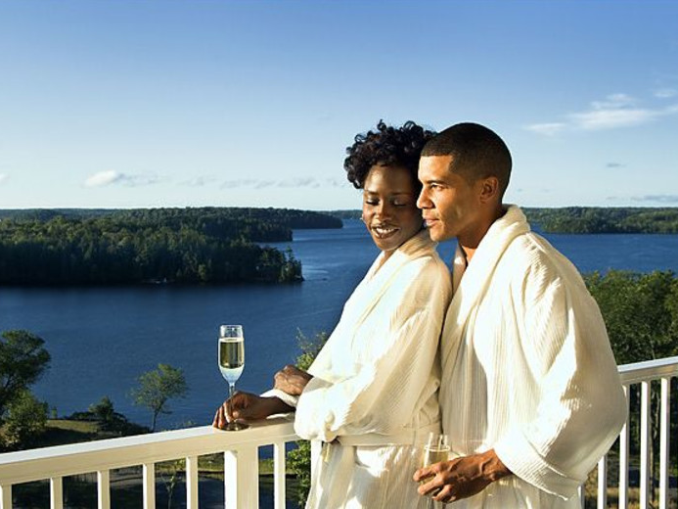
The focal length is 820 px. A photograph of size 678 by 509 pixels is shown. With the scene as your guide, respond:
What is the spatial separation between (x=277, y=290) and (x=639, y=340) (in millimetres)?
10006

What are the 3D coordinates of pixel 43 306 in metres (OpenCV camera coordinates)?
(-7.66, 1.36, 21.22)

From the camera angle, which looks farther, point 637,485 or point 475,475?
point 637,485

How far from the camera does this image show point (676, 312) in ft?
77.5

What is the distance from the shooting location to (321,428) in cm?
175

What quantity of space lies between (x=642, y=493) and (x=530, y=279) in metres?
1.63

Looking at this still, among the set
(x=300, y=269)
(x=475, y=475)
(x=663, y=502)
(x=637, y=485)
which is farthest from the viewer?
(x=300, y=269)

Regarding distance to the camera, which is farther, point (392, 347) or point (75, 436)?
point (75, 436)

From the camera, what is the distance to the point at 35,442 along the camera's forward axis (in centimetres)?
2077

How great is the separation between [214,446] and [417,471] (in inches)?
19.0

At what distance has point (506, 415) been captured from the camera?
1671mm

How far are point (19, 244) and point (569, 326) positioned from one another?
69.0ft

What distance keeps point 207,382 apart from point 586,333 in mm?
22365

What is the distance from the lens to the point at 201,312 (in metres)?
23.2

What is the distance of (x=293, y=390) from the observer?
1.92 metres

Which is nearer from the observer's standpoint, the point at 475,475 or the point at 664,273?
the point at 475,475

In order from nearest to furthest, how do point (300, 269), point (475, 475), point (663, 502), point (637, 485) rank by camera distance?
point (475, 475), point (663, 502), point (637, 485), point (300, 269)

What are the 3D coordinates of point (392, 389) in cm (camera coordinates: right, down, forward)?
(11, 27, 167)

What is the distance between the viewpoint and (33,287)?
21.2 metres

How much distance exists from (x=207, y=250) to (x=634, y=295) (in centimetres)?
1190

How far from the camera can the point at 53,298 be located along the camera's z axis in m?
21.3

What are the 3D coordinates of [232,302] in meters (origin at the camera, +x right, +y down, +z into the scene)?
(-2.90, 1.32, 22.33)

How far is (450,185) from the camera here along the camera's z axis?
5.51 ft
